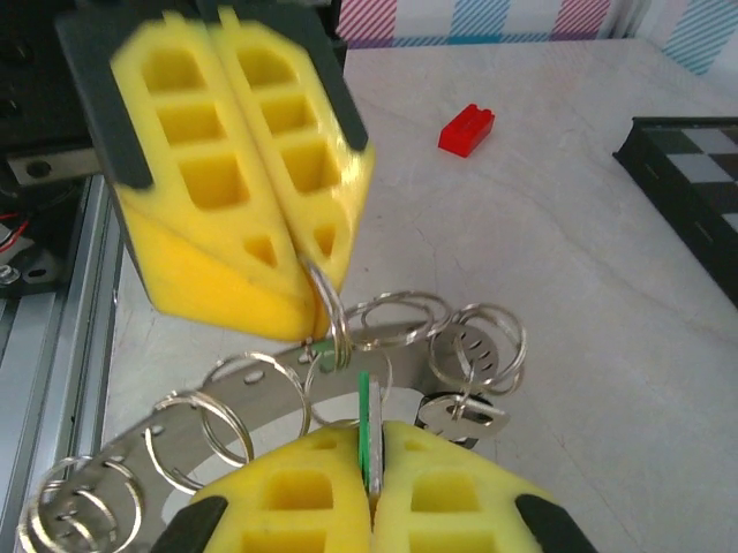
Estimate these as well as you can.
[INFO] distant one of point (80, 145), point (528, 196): Point (528, 196).
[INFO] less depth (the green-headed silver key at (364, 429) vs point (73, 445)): The green-headed silver key at (364, 429).
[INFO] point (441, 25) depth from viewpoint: 659 millimeters.
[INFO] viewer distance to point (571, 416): 274 millimeters.
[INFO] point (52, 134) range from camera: 112 millimeters.
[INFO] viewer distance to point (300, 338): 86 millimeters.
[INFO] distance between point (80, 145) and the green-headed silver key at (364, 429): 105 millimeters.
